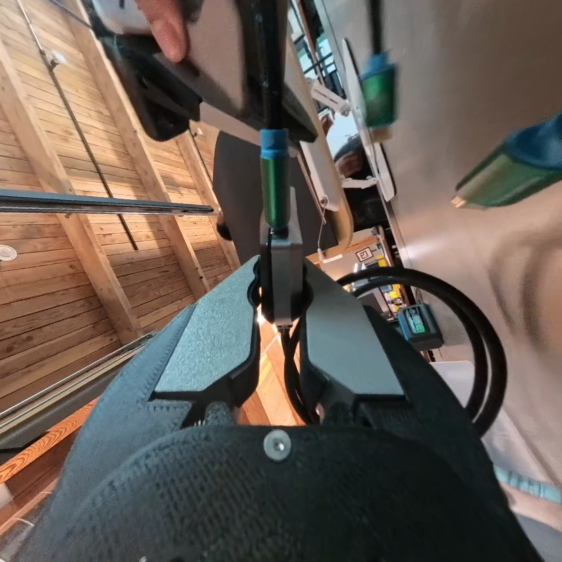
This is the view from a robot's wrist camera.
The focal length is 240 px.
how far past point (147, 365) is point (260, 370), depth-wise
4.479 meters

So how far away from us is point (397, 66) in this picture?
0.165 meters

In terms of distance to the camera, which is greater: point (153, 395) or point (80, 11)?
Point (80, 11)

I want to know how far point (397, 66) is from point (260, 370).
4.792 meters

